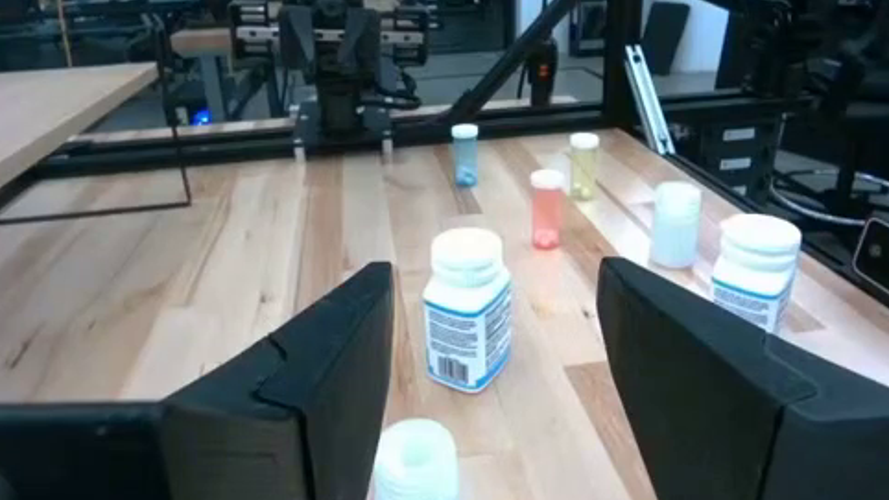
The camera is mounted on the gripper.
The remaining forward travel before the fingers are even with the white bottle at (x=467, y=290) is 183 mm.
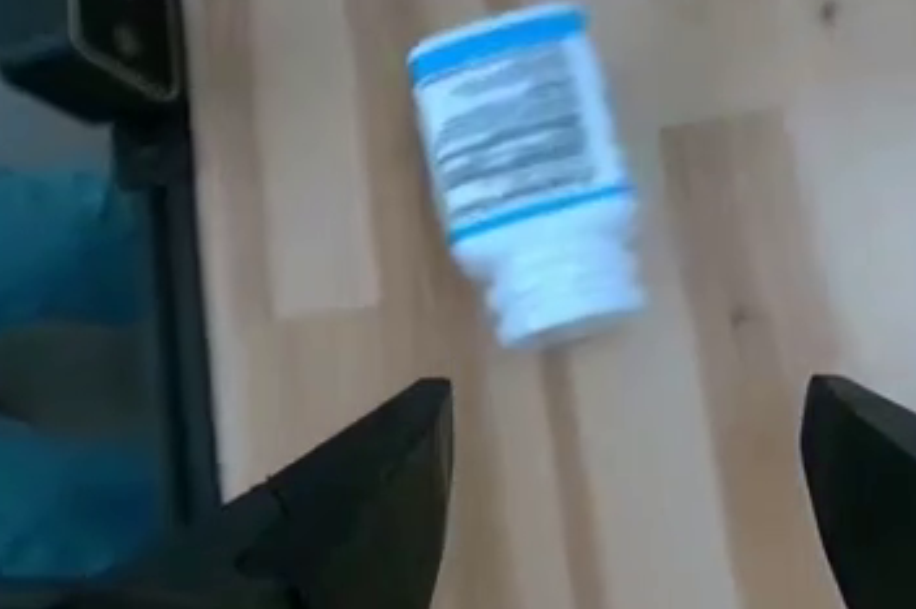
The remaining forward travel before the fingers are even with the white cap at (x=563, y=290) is 94 mm.
